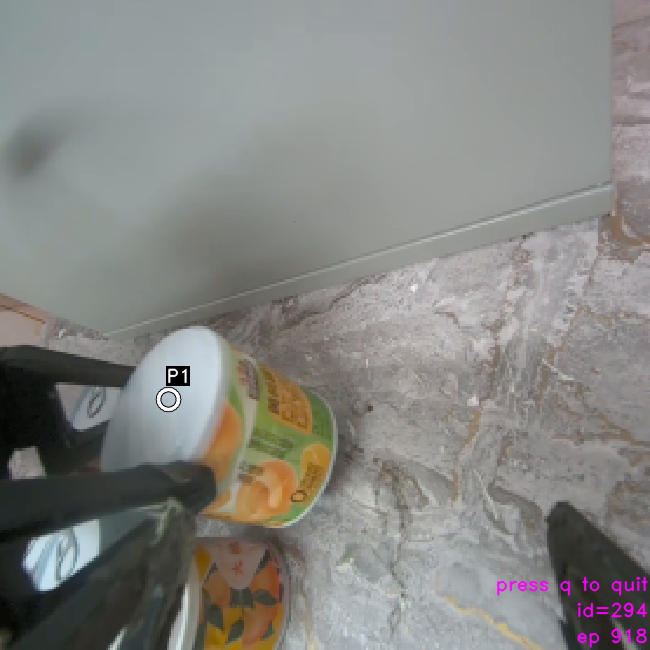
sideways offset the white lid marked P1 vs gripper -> 3.3 in to the left
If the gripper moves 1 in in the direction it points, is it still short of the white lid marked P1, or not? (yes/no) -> Yes
